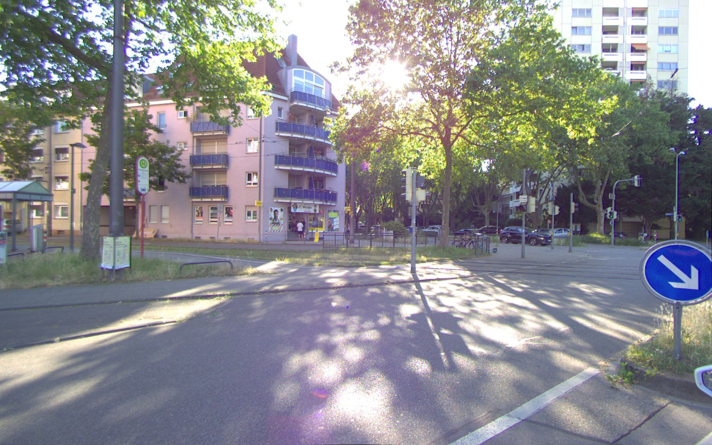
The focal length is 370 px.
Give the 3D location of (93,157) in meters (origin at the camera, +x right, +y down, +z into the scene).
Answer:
(-8.86, -2.17, 12.20)

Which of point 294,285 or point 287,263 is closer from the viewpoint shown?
point 294,285

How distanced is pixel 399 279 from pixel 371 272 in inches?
55.6

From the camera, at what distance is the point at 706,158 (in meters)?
43.3

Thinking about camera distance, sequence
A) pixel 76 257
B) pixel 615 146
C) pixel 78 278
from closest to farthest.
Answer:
pixel 78 278, pixel 76 257, pixel 615 146

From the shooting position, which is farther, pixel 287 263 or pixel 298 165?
pixel 298 165

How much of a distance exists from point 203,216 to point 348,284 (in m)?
26.3

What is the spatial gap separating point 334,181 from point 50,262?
87.2 ft

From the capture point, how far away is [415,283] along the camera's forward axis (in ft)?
32.2

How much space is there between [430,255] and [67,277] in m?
13.8

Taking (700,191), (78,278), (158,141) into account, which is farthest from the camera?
(700,191)

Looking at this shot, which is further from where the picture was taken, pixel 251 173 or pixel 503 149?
pixel 251 173

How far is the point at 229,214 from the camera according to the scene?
3160 cm

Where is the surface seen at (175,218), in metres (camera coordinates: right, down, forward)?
(-16.44, -0.54, 32.85)

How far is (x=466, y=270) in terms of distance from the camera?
12.6 meters

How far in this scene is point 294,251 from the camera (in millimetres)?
19065

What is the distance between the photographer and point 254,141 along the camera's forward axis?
3105 centimetres

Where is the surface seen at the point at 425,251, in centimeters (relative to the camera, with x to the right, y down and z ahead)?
(355, 132, 1944)

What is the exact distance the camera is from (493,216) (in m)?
76.1

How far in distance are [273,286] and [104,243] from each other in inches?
209

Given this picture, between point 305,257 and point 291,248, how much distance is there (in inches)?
247

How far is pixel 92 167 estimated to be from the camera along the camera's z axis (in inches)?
479

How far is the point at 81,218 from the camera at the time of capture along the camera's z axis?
39.7 feet
